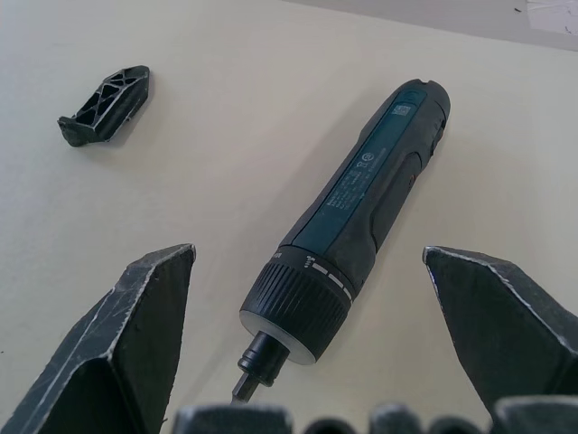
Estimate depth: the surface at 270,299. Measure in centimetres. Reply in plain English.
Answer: About 11.9 centimeters from the camera.
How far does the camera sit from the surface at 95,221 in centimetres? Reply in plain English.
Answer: I'd say 17.0 centimeters.
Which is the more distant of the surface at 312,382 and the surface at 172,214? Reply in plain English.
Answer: It's the surface at 172,214.
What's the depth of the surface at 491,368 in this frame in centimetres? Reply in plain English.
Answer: That's 7.3 centimeters.
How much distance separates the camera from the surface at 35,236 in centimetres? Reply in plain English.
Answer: I'd say 16.4 centimeters.
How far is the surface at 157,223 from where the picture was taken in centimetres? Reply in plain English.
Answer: 17.0 centimeters.
